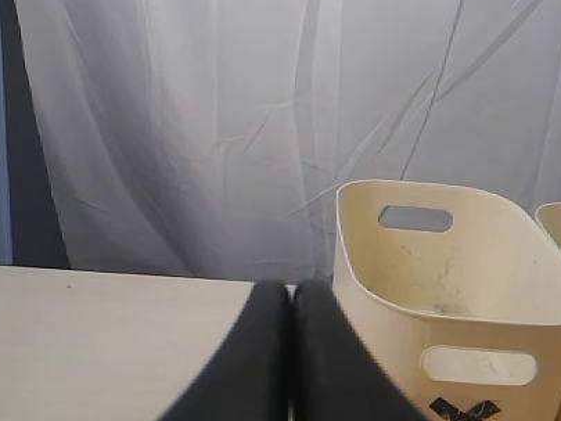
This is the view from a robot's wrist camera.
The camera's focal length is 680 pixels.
The point at (148, 39) sits 0.827m from the camera.
The distance from the camera to the point at (481, 85) is 0.798m.
From the viewpoint of this photo, the point at (100, 238) is 1.053m away.
The image puts the point at (27, 108) at a depth of 0.991m.
In this photo, of the point at (477, 413) and the point at (346, 339), the one closer to the camera is the point at (346, 339).
The point at (105, 104) appears at a camera distance of 0.909m.
The Euclidean distance from the point at (148, 39) to the point at (477, 413) measures 0.568m.
